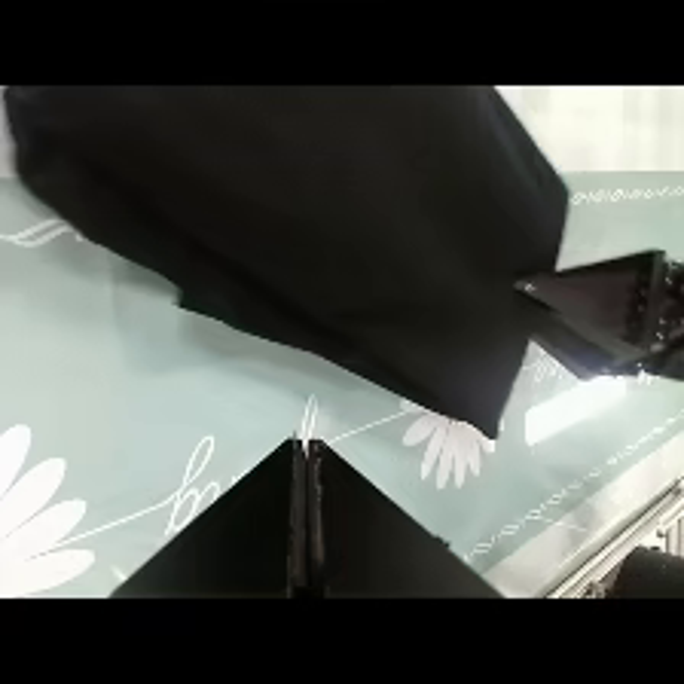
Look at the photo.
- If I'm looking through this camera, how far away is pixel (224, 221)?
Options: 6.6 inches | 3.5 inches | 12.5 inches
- 12.5 inches
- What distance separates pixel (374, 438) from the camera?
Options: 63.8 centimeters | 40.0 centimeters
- 40.0 centimeters
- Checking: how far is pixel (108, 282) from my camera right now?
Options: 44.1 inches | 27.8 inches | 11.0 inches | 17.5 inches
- 11.0 inches
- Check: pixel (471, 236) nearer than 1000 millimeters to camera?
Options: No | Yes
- Yes
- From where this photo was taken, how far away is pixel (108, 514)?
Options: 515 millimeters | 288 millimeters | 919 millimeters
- 288 millimeters
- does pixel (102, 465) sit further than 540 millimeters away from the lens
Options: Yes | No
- No
